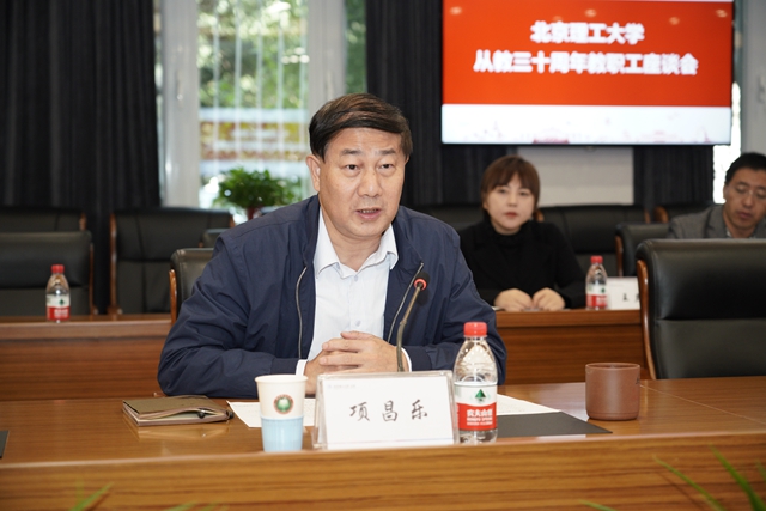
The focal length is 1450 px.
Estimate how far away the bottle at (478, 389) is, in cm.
200.9
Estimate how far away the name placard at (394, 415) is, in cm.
199.5
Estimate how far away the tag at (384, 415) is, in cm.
199.5
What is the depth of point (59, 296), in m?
3.867
